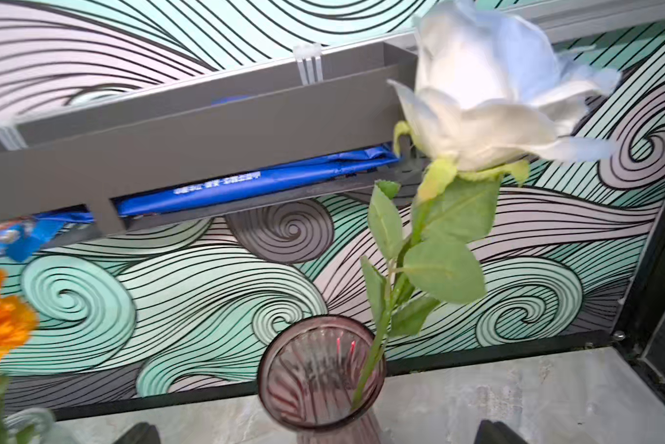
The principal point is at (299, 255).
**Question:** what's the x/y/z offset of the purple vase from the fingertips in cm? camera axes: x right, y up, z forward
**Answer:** (0.0, -3.7, 19.1)

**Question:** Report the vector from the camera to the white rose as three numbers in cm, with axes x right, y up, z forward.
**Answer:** (6.5, 4.9, 11.6)

